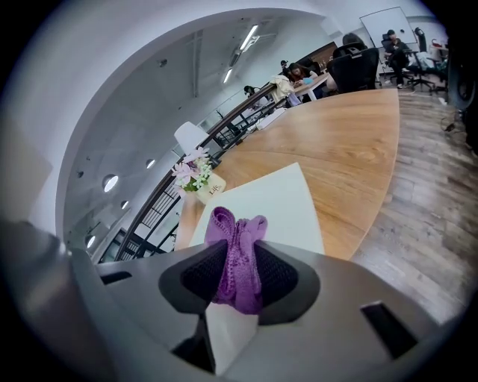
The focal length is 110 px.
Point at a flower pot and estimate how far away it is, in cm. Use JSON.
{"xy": [216, 185], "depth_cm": 42.5}
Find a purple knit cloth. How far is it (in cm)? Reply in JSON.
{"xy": [240, 284], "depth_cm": 8.8}
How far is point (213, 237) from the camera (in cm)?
12.1
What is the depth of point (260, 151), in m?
0.469
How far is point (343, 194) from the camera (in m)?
0.140
